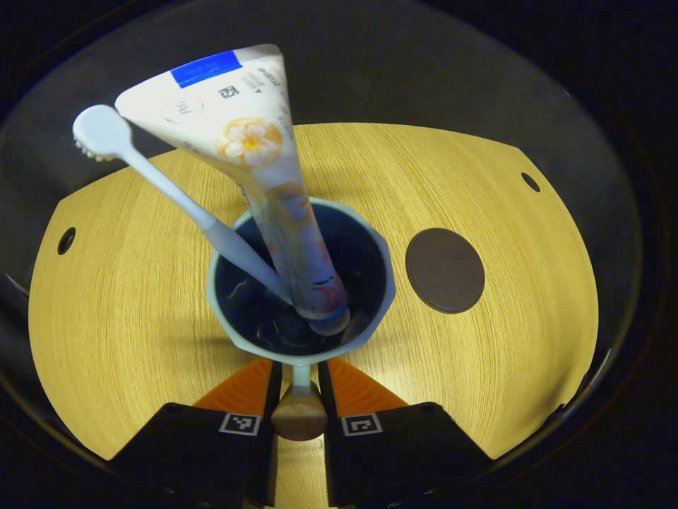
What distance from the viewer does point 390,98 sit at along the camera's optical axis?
217mm

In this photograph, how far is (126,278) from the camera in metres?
0.175

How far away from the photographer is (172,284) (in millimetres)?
183

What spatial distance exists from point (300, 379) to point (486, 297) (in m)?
0.223

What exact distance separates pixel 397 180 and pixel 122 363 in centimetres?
41.3

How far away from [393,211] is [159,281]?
0.270 meters

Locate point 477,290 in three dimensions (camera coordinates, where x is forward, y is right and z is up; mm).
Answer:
(215, 157, -43)

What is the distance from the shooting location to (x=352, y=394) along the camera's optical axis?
0.083m

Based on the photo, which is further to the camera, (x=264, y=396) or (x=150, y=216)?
(x=150, y=216)

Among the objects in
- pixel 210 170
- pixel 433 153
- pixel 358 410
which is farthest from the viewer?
pixel 433 153

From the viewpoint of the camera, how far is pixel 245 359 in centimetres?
16.6

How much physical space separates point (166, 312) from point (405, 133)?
17.08 inches

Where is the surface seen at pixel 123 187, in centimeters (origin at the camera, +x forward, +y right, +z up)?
(22.5, -34.2, 13.3)

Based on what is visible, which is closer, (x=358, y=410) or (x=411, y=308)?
(x=358, y=410)

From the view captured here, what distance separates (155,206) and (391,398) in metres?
0.330

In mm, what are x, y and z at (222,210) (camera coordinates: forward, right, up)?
(223, -127, 58)

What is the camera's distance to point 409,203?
249mm

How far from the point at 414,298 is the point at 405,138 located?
10.82 inches

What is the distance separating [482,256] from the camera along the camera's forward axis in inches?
9.18

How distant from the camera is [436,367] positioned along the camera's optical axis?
7.05 inches

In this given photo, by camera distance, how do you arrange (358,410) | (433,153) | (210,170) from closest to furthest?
(358,410) < (210,170) < (433,153)

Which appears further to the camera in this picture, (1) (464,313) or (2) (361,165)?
(2) (361,165)

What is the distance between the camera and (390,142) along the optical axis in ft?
0.974
